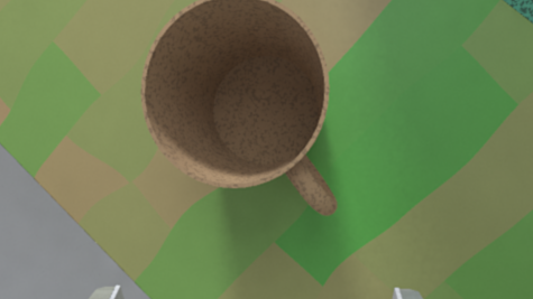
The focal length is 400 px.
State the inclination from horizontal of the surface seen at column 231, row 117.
0 deg
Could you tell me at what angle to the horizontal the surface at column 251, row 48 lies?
84 deg
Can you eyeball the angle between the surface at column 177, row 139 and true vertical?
5 deg
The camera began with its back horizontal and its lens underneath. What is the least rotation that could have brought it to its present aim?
11 deg
